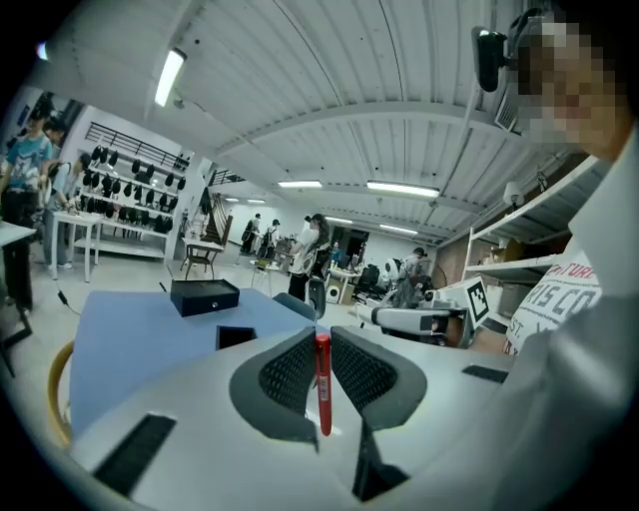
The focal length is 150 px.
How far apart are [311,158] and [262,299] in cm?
297.4

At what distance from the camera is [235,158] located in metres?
3.13

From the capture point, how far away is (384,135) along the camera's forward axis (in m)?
1.66

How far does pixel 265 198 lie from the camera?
4.74 metres

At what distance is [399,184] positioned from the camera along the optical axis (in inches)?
85.34

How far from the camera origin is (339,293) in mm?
3513

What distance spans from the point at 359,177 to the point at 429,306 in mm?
3367

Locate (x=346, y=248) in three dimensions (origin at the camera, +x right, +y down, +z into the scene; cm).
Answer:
(89.0, -24.3, 512.3)

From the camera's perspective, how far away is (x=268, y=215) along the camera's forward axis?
4821 mm

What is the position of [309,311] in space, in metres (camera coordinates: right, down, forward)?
(-0.062, 0.296, 0.754)

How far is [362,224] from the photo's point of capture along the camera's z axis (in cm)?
491.7

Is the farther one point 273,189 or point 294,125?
point 273,189

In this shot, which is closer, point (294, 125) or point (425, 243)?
point (294, 125)

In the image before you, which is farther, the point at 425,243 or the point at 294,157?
the point at 425,243

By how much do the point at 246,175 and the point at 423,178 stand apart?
438.9cm

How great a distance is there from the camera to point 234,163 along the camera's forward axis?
3.33 metres

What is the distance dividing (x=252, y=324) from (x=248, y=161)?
161.95 inches
